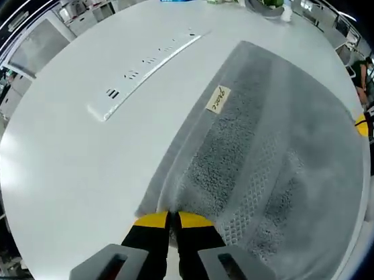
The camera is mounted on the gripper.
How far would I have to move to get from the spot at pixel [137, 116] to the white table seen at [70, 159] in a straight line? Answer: It comes to 11.6 cm.
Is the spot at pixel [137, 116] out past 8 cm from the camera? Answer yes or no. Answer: Yes.
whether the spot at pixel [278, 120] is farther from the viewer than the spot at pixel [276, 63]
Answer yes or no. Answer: No.
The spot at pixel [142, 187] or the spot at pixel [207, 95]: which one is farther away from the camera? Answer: The spot at pixel [207, 95] is the more distant one.
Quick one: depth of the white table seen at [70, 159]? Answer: The camera is 14.7 cm from the white table seen at [70, 159].
